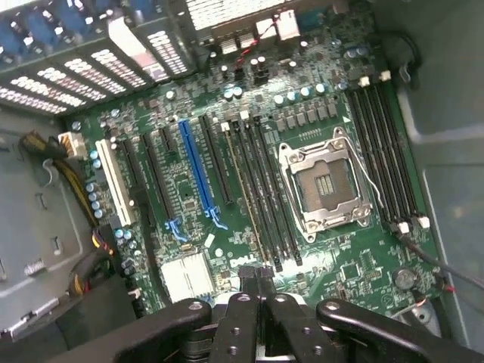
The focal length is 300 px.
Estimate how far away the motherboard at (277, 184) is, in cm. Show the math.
True size ≈ 30.5 cm
Endpoints: (114, 235), (408, 145)
Size in the image = √((408 − 114)² + (235 − 145)²) = 307 px
Depth = focal length × true size / size in the image = 300 × 30.5 / 307 = 29.8 cm
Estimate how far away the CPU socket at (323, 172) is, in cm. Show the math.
True size ≈ 8.4 cm
Endpoints: (315, 143), (339, 225)
Size in the image = √((339 − 315)² + (225 − 143)²) = 85 px
Depth = focal length × true size / size in the image = 300 × 8.4 / 85 = 29.6 cm
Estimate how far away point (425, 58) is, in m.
0.243
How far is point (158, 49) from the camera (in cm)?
22.4
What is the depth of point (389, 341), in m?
0.082
